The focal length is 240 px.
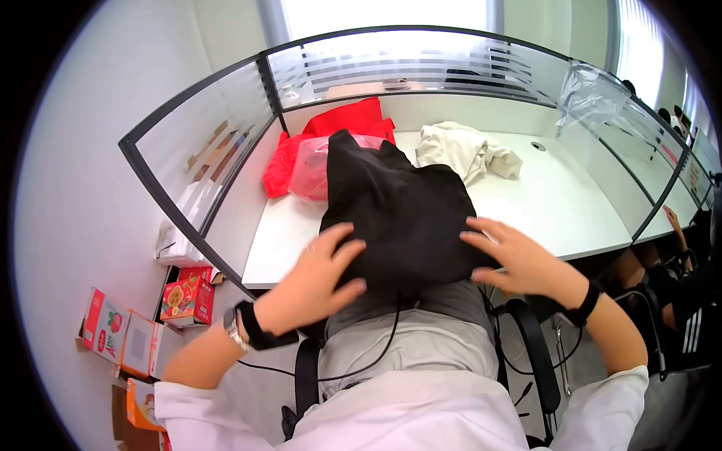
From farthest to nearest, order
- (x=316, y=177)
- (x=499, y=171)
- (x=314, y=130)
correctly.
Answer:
(x=314, y=130) → (x=499, y=171) → (x=316, y=177)

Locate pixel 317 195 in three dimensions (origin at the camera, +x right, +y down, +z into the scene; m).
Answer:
(-0.085, -0.059, 0.455)

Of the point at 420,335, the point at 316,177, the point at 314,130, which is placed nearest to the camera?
the point at 420,335

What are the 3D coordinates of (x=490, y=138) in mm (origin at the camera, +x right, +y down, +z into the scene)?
(337, -236, 525)

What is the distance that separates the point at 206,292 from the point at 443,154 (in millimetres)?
1531

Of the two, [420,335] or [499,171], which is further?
[499,171]

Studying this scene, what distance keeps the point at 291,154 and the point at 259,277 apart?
0.34 meters

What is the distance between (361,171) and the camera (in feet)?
1.26

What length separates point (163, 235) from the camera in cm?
120.8

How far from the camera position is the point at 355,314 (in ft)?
1.56

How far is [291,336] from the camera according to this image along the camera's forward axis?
11.86 inches

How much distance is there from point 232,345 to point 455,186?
0.49 meters

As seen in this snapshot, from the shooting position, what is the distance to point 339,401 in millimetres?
275

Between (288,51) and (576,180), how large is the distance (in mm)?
1176

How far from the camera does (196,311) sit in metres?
1.08

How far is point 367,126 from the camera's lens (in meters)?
0.63

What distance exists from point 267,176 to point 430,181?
380 millimetres

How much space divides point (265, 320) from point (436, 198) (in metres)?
0.38

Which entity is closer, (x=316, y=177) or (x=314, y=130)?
(x=316, y=177)

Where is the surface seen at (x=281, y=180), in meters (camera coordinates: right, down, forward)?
(-0.197, -0.112, 0.552)

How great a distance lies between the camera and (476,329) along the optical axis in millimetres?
401

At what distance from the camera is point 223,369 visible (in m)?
0.23
